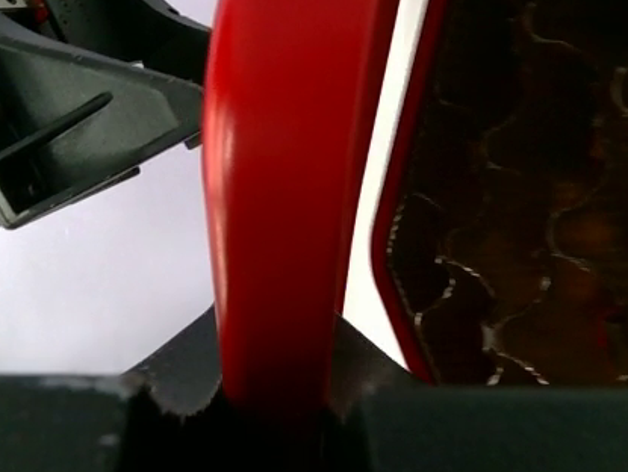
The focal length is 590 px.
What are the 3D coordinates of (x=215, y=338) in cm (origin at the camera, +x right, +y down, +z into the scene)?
(-1.6, 1.7, 9.7)

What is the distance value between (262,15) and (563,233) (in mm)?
138

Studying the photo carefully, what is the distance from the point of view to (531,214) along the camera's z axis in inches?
8.21

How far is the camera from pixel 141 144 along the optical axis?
19.0cm

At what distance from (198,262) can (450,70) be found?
618 mm

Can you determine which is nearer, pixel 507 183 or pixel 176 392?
pixel 176 392

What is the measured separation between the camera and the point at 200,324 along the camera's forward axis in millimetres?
104

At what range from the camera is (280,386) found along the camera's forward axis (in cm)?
6.8

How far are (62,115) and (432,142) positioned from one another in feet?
0.465

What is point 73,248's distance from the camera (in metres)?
0.756

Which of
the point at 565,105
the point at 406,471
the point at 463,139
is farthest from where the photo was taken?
the point at 463,139

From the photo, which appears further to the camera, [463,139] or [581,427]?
[463,139]

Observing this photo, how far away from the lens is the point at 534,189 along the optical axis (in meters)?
0.202

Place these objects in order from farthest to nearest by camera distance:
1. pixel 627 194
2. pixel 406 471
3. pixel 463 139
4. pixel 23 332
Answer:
1. pixel 23 332
2. pixel 463 139
3. pixel 627 194
4. pixel 406 471

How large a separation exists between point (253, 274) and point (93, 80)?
6.01 inches

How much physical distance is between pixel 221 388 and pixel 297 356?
0.59 inches

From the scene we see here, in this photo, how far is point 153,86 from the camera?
7.18 inches

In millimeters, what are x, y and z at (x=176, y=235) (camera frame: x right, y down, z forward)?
(-180, -1, 769)

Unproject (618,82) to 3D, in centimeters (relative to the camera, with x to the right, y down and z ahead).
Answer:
(7.2, -3.7, 14.2)

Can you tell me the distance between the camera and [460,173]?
0.773 ft

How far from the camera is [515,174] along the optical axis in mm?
200

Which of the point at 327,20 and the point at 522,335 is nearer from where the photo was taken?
the point at 327,20

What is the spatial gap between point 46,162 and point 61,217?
569 mm
